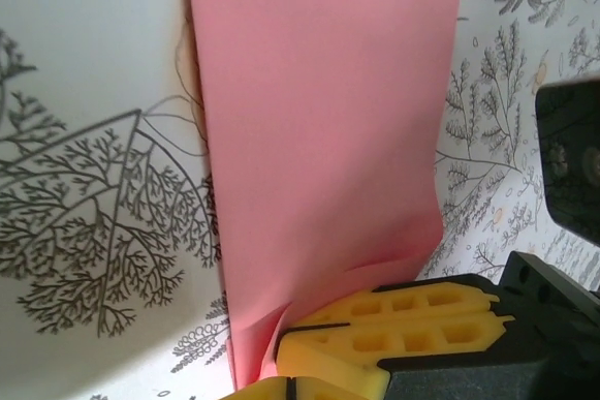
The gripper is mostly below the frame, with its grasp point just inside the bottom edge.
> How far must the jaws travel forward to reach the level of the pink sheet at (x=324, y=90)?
~4.1 cm
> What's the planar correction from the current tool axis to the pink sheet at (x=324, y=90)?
right: 0.9 cm and up: 6.3 cm
